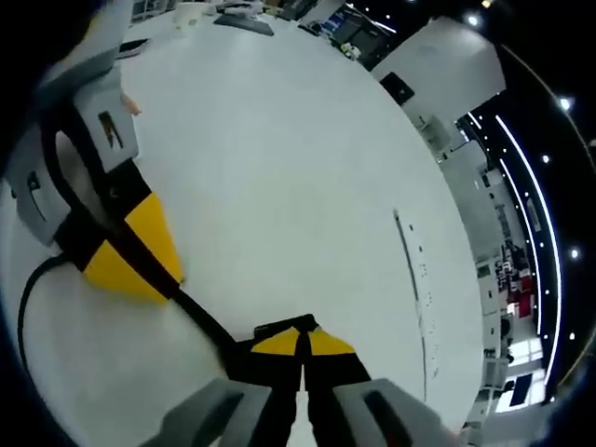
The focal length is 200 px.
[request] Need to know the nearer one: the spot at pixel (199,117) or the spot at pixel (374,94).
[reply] the spot at pixel (199,117)
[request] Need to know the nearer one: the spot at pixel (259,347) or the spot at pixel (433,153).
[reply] the spot at pixel (259,347)
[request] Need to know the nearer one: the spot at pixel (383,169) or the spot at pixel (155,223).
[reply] the spot at pixel (155,223)
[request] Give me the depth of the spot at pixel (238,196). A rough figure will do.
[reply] 135 millimetres
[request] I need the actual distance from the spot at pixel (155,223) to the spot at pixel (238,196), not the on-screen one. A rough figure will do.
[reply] 69 millimetres
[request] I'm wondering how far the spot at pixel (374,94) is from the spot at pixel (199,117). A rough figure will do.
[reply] 665 millimetres
